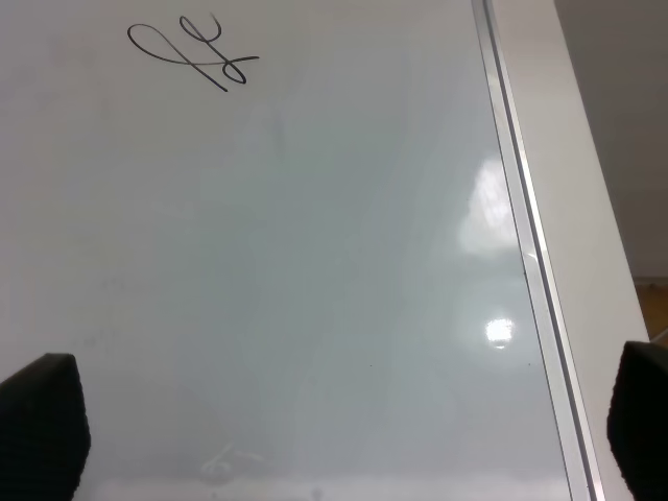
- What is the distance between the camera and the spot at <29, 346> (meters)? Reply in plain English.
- The distance from the camera to the spot at <29, 346> is 0.359 meters.
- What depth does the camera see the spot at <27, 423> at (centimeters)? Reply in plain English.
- The distance from the camera to the spot at <27, 423> is 9.5 centimeters.
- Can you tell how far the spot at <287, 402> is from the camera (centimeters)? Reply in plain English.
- In camera coordinates, the spot at <287, 402> has a depth of 35.0 centimeters.
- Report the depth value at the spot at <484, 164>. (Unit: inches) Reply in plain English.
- Looking through the camera, the spot at <484, 164> is about 18.3 inches away.
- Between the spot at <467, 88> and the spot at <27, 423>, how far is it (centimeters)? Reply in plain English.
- The segment joining the spot at <27, 423> and the spot at <467, 88> has a length of 47.1 centimeters.
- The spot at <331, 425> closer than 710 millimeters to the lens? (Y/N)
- Y.
